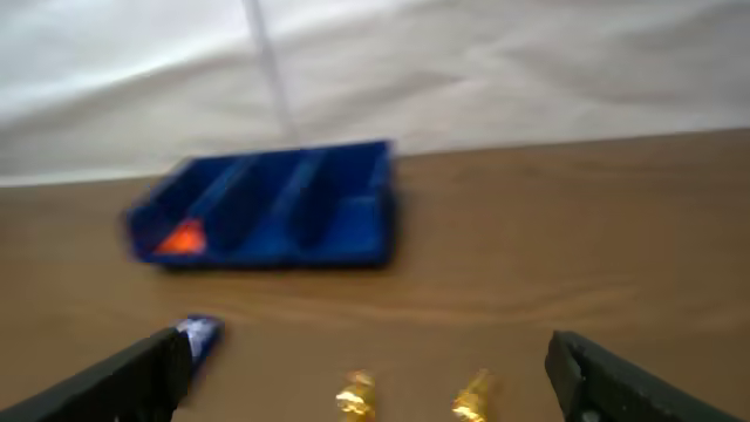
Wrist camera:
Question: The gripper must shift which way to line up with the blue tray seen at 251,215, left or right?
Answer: left

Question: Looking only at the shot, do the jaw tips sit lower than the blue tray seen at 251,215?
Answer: yes

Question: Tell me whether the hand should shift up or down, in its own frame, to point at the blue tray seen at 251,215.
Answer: down

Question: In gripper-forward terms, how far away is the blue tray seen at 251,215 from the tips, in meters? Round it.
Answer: 0.35

